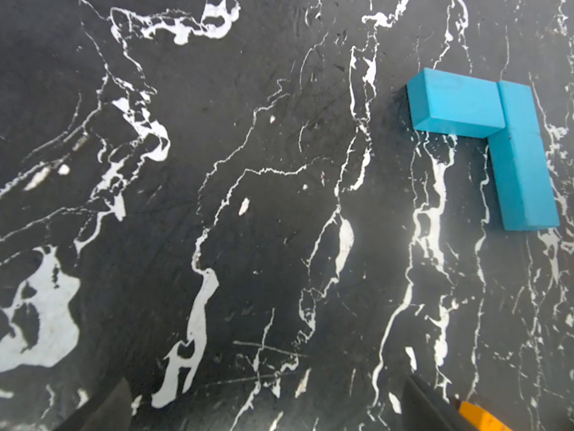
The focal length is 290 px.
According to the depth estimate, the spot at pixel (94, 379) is 10.1 centimetres from the camera.
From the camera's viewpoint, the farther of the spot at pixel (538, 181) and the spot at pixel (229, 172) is the spot at pixel (538, 181).
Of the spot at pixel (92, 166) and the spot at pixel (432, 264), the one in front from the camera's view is the spot at pixel (92, 166).
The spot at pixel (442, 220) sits 17.9 centimetres from the camera.
